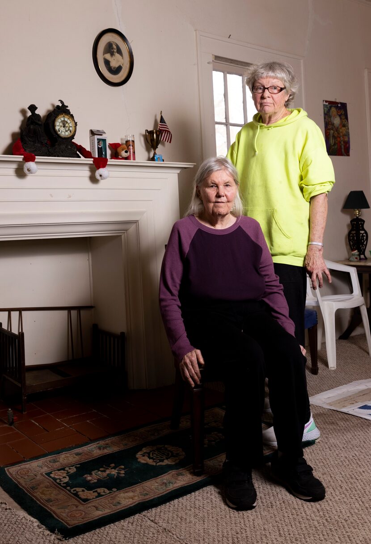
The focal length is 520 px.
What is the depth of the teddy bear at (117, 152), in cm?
314.6
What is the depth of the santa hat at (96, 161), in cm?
291.0
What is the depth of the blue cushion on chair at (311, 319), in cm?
340.0
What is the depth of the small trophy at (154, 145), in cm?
330.1
